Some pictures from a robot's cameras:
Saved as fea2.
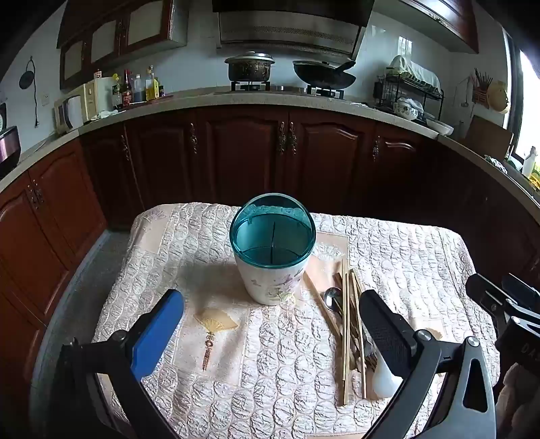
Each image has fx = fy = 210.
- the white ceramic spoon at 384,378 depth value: 20.7 cm
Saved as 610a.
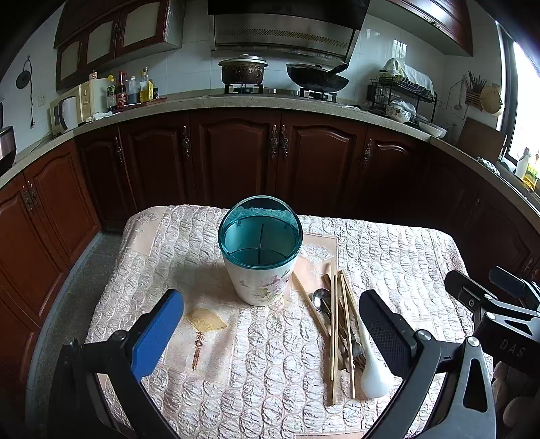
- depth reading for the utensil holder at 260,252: 30.5 cm
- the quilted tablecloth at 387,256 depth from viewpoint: 41.7 cm
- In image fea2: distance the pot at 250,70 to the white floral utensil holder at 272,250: 93.2 cm
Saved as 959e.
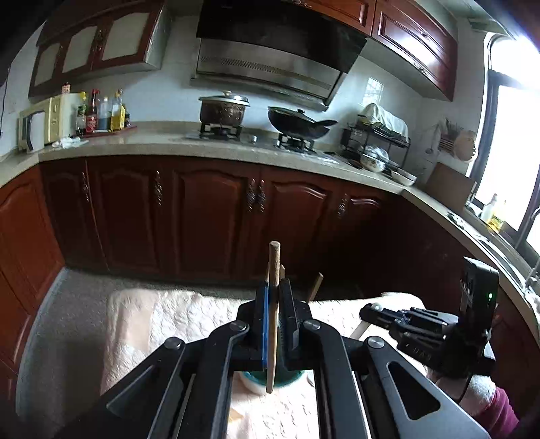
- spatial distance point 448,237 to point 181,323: 104.3 cm
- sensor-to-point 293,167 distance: 81.4 cm
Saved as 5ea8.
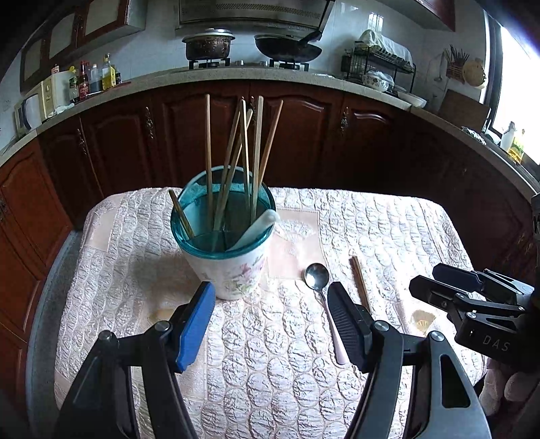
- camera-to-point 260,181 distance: 24.4 cm
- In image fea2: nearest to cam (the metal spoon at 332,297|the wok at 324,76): the metal spoon
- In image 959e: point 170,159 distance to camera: 71.8 cm
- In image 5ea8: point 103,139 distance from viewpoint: 65.5 cm
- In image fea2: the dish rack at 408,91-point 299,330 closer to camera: point 299,330
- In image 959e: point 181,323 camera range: 37.0 cm
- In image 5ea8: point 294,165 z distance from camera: 94.1 cm
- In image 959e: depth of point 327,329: 7.5 cm
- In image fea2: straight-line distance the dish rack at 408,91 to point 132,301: 187.7 cm
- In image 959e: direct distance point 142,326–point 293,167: 75.3 cm
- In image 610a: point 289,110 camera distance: 76.5 cm
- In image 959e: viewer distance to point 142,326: 33.2 cm
